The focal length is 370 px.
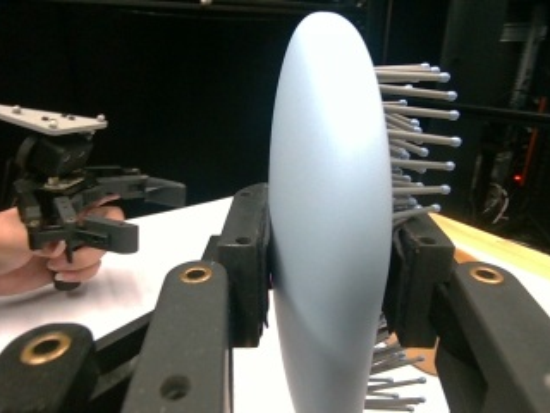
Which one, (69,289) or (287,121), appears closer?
(287,121)

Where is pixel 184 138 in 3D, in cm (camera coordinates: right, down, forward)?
(-30.6, -23.2, 128.7)

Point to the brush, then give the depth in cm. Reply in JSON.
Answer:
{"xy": [330, 215], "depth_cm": 6.8}

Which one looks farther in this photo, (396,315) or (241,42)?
(241,42)

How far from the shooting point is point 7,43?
0.927 meters

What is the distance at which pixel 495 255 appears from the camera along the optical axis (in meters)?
0.439

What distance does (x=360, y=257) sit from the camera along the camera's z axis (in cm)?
6.8

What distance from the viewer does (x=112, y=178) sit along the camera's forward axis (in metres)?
0.350

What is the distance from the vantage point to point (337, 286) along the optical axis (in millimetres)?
70

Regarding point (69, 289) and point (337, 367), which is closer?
point (337, 367)

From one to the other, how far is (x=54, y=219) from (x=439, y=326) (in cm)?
29.6

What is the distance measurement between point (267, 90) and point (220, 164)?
0.324 metres

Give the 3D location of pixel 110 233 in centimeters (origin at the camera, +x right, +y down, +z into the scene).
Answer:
(-11.7, 1.9, 27.2)

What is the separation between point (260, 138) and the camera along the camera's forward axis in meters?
1.449

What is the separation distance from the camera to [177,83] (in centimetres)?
120.9

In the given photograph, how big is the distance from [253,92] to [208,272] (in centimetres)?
136.1

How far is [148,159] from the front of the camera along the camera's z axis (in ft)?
4.083

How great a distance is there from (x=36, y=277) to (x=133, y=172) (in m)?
0.133
